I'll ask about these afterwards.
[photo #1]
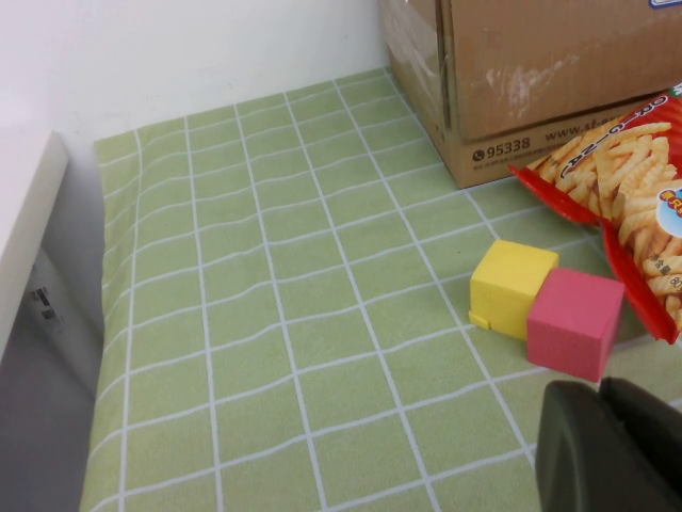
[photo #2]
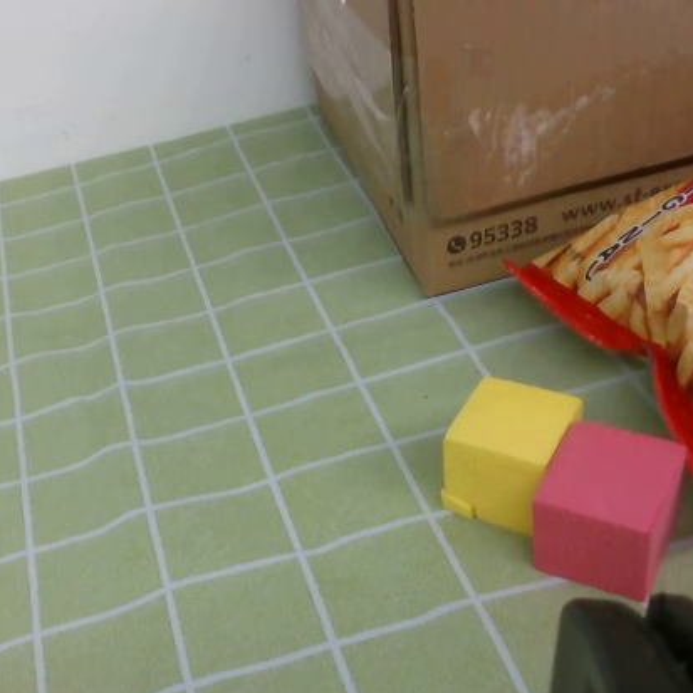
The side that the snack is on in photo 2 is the right.
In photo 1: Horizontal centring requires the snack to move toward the left.
